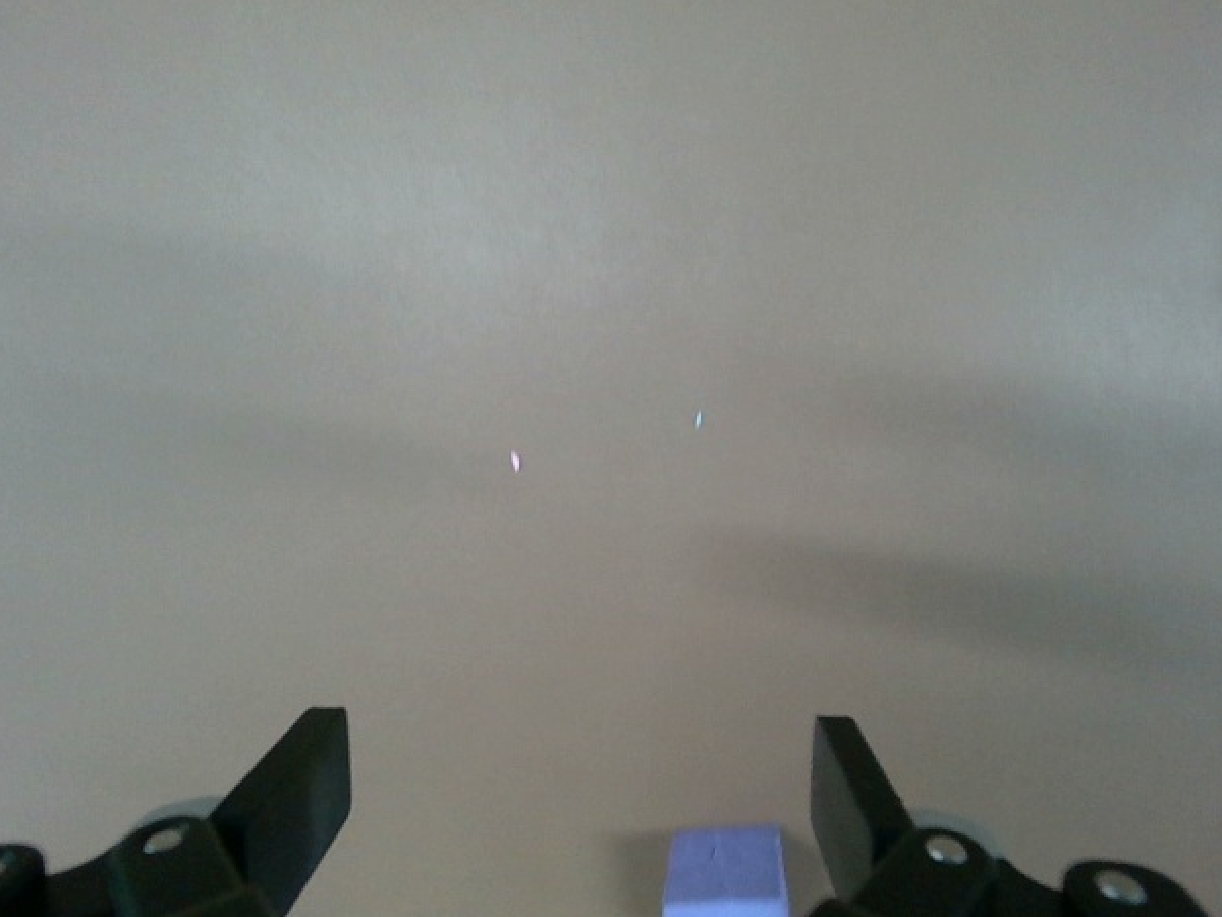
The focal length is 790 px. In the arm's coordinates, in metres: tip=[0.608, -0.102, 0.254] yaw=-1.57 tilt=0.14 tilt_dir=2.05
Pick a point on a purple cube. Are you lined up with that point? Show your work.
Purple cube: pixel (726, 881)
Going straight down, the gripper lands at: (673, 500)
Offset right in the picture ≈ 0.028 m
Offset up in the picture ≈ -0.191 m
Picture right, in the arm's axes = (cos(yaw), sin(yaw)) = (cos(-1.57), sin(-1.57)) = (0.001, -1.000)
Picture up, in the arm's axes = (-sin(yaw), cos(yaw)) = (1.000, 0.001)
Move = offset right × picture right + offset up × picture up = 0.028 × (0.001, -1.000) + (-0.191) × (1.000, 0.001) = (-0.191, -0.028) m
New position = tip + move = (0.608, -0.102) + (-0.191, -0.028) = (0.417, -0.130) m
Distance to move = √((-0.191)² + (-0.028)²) = 0.193 m
Lined up (within 0.02 m)? 0.193 ≥ 0.02, so no
